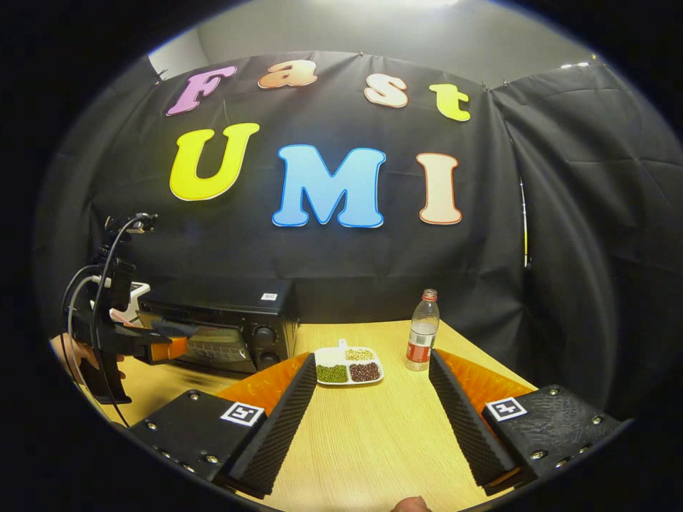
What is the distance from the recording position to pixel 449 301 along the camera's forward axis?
710mm

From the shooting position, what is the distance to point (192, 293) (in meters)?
0.421

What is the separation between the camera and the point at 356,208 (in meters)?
0.636

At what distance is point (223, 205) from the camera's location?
59.6 cm

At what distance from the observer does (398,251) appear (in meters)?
0.670

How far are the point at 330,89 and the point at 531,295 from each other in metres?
1.169

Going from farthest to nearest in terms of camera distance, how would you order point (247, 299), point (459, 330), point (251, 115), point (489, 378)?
point (459, 330) > point (251, 115) > point (247, 299) > point (489, 378)

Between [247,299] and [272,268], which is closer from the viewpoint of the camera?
[247,299]

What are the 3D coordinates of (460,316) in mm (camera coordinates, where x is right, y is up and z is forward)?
(432, -251, 723)

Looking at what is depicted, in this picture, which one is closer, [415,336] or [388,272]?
[415,336]

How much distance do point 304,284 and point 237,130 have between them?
607 mm

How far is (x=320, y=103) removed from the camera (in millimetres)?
596

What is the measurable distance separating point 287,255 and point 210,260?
0.248 metres

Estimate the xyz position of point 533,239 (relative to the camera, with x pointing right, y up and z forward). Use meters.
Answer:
(0.734, 0.080, 0.645)

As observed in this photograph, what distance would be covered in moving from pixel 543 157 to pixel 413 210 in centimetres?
62.6

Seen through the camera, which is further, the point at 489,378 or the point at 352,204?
the point at 352,204

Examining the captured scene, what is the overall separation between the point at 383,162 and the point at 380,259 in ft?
1.111

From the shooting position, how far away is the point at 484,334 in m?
0.718

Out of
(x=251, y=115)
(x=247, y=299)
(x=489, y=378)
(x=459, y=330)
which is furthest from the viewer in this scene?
(x=459, y=330)

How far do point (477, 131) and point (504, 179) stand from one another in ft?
0.832

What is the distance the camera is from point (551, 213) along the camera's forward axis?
550 millimetres

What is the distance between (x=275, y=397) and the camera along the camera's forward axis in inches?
3.34

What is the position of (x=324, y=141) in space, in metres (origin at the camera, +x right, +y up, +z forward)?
(-0.063, 0.392, 0.610)
